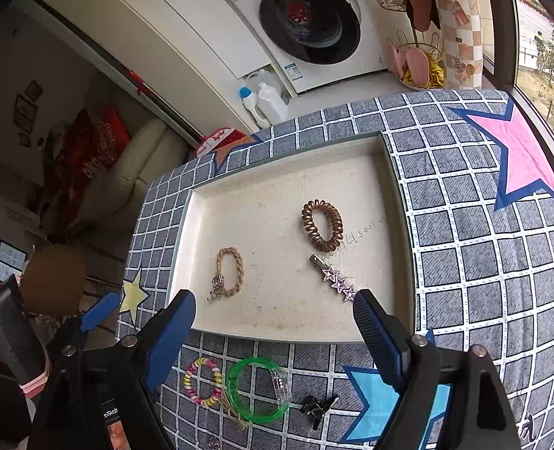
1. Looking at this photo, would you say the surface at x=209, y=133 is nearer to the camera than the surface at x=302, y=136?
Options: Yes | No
No
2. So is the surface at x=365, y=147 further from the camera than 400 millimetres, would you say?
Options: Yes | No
No
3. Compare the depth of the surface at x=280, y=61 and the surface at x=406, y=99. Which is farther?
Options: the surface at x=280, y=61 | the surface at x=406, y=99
the surface at x=280, y=61
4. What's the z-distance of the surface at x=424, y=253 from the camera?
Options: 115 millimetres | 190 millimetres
190 millimetres
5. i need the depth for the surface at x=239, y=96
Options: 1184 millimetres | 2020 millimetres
1184 millimetres
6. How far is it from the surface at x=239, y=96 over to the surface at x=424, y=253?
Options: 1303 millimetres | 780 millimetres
1303 millimetres
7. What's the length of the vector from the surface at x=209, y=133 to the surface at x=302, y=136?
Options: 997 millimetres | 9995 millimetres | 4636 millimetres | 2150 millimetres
997 millimetres
